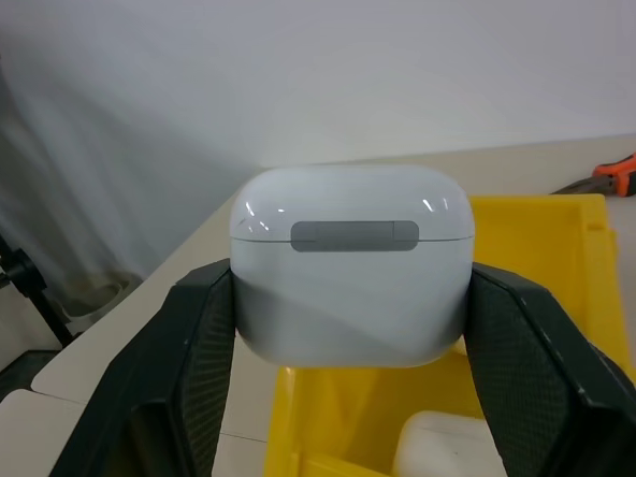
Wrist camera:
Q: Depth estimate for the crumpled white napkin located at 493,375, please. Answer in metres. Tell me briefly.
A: I can't spot any crumpled white napkin.
Q: Can you see the white case? True or false?
A: true
